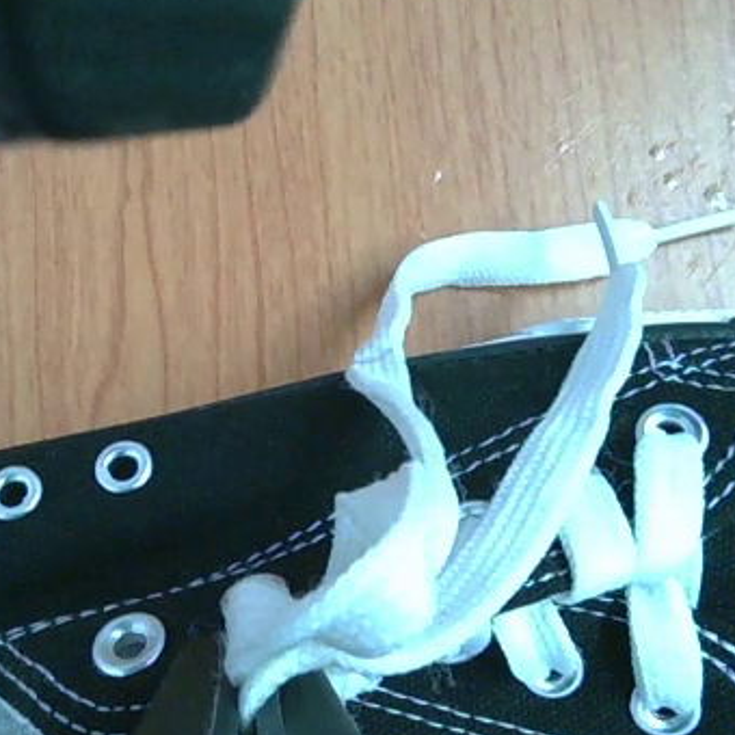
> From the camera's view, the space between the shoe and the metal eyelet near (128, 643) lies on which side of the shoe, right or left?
left
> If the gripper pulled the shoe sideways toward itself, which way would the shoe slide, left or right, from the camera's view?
left
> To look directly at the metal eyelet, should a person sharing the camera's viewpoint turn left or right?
left
